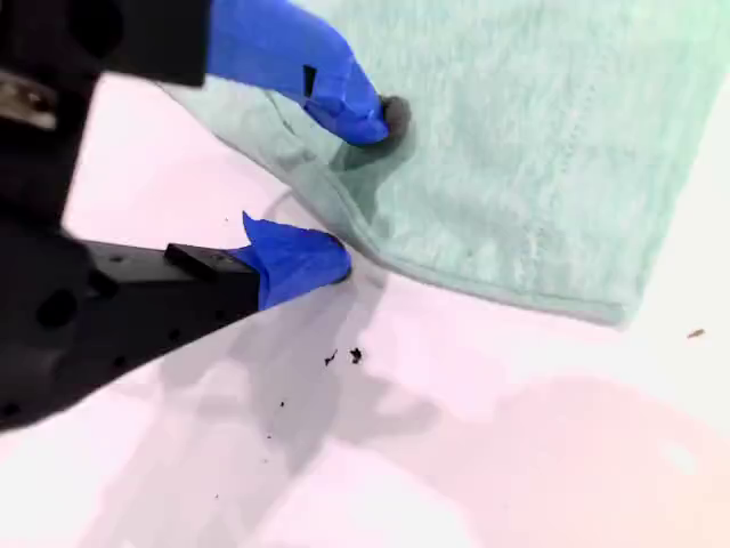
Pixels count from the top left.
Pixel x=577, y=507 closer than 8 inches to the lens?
yes
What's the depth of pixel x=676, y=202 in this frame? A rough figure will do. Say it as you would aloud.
four inches
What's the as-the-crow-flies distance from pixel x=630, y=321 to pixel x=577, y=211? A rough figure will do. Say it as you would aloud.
one inch
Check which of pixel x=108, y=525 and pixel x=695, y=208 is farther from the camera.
pixel x=108, y=525
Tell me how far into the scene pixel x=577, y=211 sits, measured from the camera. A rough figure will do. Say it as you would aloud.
four inches
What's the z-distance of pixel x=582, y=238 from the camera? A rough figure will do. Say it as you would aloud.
four inches
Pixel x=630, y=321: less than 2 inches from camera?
no
